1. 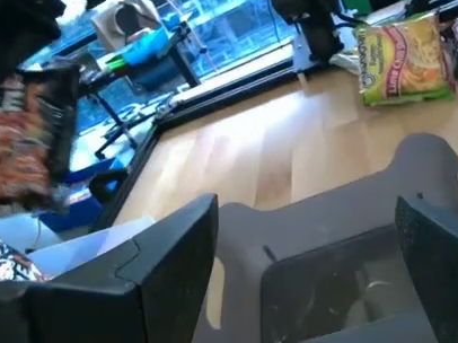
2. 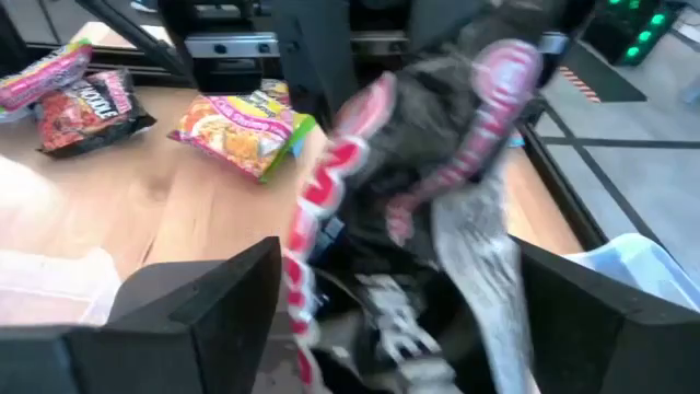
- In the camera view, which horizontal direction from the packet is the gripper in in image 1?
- left
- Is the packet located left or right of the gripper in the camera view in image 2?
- left
